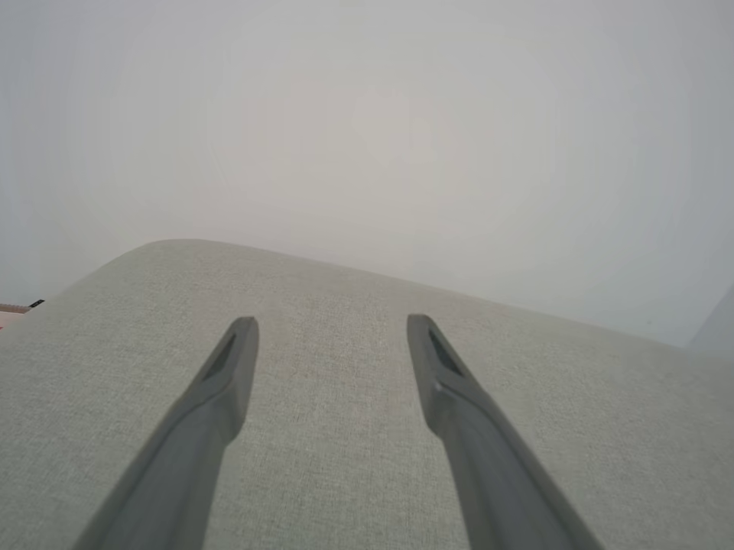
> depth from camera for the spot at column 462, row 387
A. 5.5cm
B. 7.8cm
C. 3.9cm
B
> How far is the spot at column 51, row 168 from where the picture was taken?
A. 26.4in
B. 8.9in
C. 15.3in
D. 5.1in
A
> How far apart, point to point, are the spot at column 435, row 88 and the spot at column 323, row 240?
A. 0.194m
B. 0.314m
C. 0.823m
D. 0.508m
B
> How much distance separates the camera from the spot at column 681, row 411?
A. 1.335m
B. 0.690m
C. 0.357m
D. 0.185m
C
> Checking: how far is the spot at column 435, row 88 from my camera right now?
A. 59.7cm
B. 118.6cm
A
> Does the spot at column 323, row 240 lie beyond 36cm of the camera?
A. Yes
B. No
A
